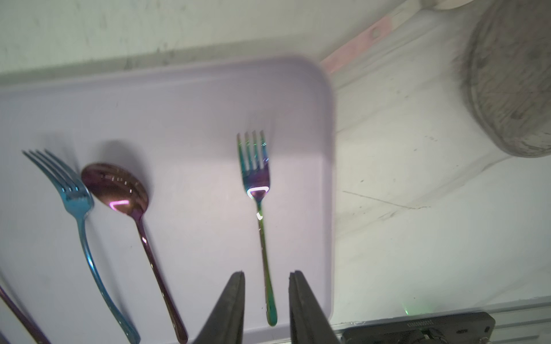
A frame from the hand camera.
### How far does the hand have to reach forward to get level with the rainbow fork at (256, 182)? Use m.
0.083 meters.

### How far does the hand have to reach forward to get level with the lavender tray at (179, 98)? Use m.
0.091 meters.

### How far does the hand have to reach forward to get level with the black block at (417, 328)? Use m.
0.076 meters.

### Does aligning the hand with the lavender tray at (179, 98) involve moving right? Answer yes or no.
No.

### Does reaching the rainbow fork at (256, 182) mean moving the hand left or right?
Left.

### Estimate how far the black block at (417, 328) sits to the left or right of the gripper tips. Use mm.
Right by 187 millimeters.

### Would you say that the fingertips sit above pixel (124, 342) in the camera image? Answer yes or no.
Yes.

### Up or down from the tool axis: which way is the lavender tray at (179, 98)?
Up.

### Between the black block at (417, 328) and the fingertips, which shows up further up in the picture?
The fingertips.

